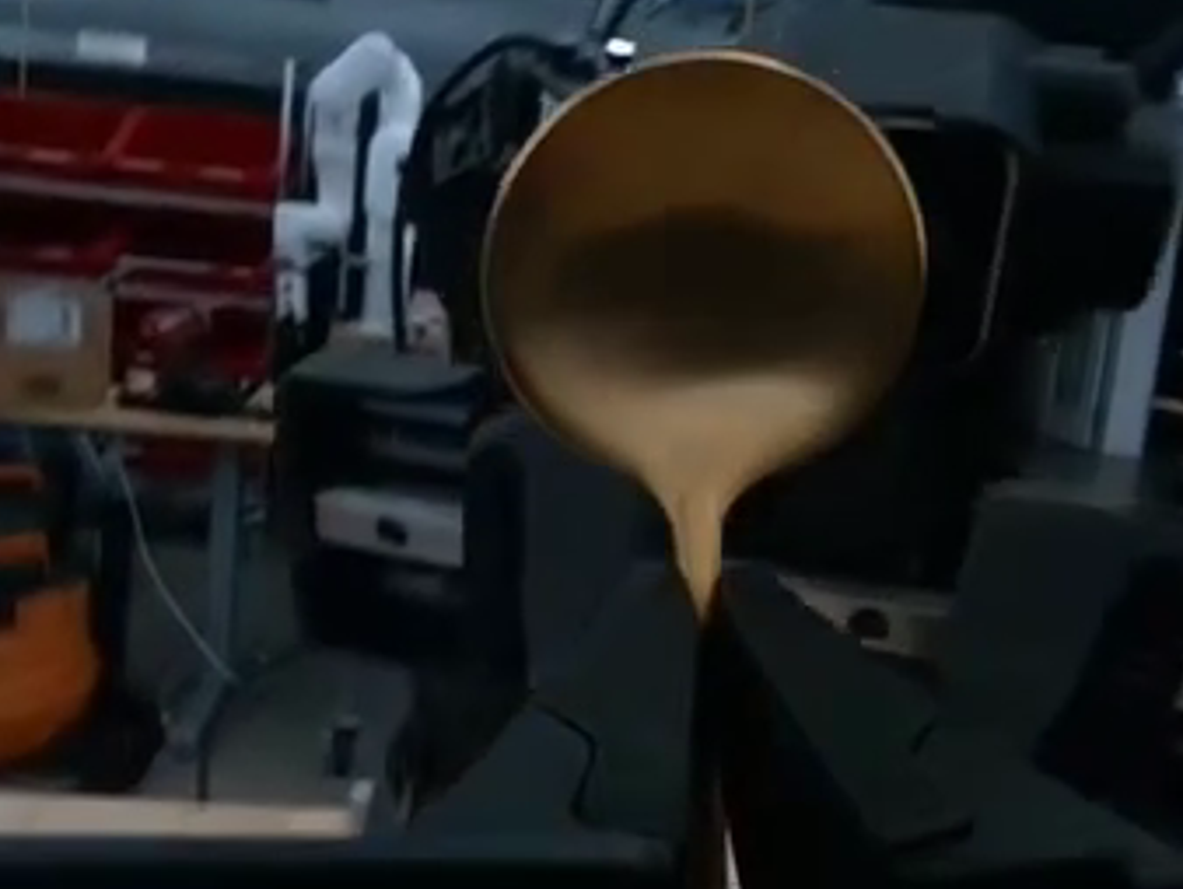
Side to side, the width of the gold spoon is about 4.3 centimetres.
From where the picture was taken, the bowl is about 10.4 centimetres away.
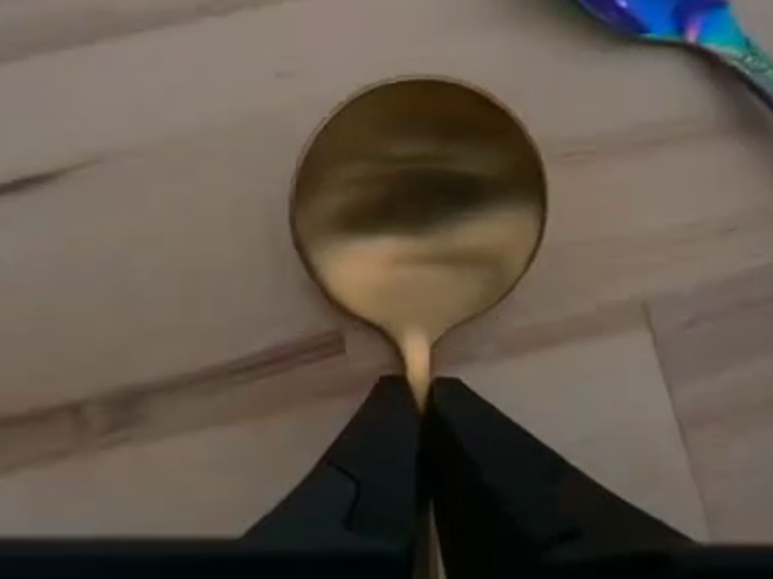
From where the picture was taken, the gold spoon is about 10.7 centimetres away.
